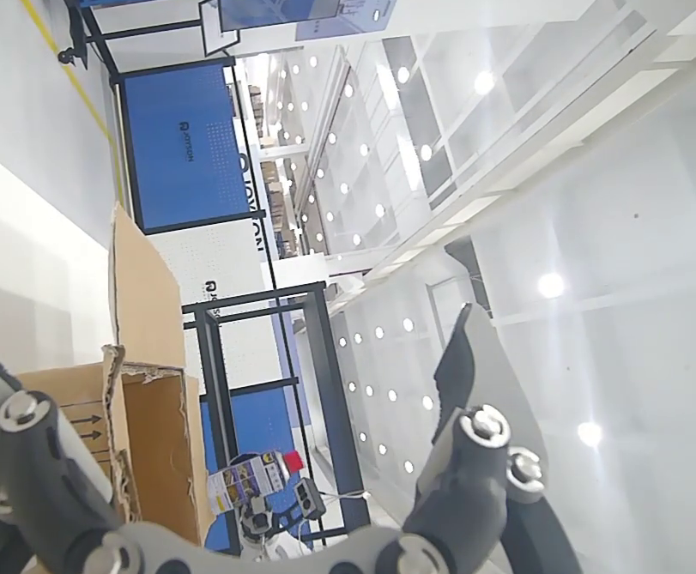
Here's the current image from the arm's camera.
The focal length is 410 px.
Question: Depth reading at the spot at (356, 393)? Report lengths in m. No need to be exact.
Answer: ~6.8 m

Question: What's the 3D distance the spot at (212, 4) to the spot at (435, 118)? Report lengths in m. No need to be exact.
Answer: ~2.9 m

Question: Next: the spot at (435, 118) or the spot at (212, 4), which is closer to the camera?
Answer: The spot at (212, 4)

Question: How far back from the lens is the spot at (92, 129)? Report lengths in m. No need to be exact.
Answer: ~2.6 m

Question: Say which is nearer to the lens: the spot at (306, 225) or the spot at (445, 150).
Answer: The spot at (445, 150)

